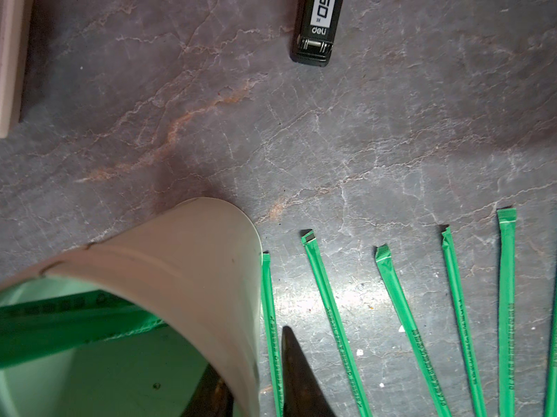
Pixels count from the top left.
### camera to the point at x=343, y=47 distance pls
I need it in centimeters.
19.9 cm

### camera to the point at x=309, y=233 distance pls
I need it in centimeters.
22.0 cm

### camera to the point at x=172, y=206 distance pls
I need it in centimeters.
21.0 cm

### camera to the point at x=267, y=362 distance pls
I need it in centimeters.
24.3 cm

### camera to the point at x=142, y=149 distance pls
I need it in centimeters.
20.0 cm

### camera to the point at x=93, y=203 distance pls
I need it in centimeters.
20.4 cm

